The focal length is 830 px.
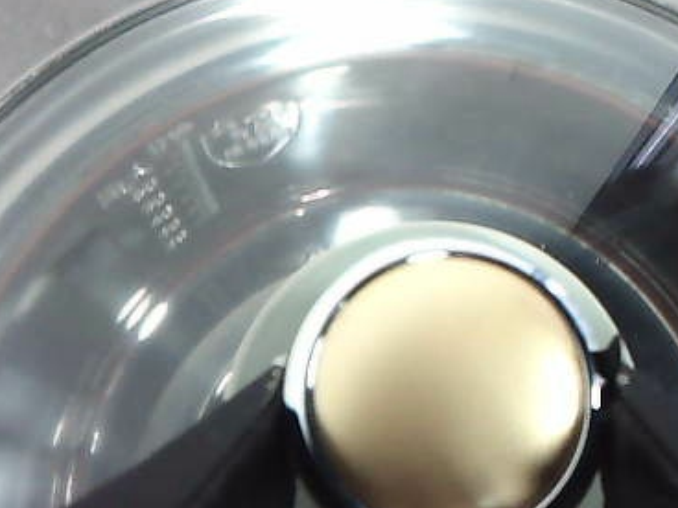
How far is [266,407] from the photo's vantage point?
0.369 ft

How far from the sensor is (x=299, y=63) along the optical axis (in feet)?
0.686

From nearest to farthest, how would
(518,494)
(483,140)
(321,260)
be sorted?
(518,494) → (321,260) → (483,140)

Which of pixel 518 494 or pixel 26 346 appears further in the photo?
pixel 26 346

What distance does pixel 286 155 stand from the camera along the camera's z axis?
217mm

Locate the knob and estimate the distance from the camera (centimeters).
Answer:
(446, 396), 10.6 centimeters

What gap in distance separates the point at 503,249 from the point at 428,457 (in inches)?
1.18

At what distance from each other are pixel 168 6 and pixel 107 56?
0.019m

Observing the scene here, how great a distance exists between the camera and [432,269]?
112 mm

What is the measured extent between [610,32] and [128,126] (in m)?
0.120

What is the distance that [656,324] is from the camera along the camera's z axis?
8.74 inches

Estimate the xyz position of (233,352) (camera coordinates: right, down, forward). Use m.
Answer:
(-0.027, 0.025, 0.222)

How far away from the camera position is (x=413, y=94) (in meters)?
0.214

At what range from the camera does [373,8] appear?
0.207m

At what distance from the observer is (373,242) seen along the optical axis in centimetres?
13.1

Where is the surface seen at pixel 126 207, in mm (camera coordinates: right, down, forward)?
(-50, -11, 206)

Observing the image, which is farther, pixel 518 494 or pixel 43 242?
pixel 43 242
